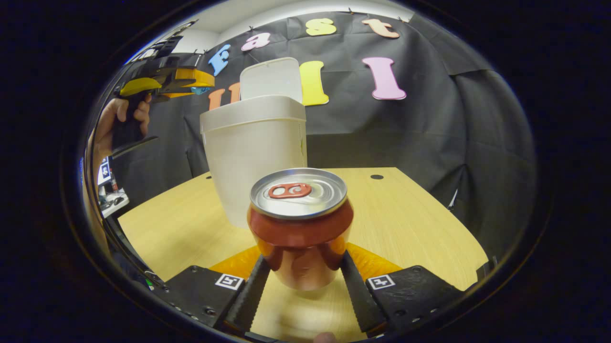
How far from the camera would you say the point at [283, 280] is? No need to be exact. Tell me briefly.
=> Roughly 11 cm.
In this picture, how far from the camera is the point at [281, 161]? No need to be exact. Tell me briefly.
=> Its depth is about 26 cm.
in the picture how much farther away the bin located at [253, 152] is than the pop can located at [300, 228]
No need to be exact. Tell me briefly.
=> I'd say 18 cm.
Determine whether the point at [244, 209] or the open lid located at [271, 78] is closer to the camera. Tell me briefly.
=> The point at [244, 209] is closer.
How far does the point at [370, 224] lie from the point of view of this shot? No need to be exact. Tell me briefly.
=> The camera is 30 cm from the point at [370, 224].
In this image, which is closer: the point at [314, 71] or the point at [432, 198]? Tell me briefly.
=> That's the point at [432, 198].
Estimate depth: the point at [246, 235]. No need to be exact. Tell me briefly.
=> Maybe 30 cm.
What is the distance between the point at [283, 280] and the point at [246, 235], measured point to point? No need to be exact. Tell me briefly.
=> About 23 cm, straight-line.
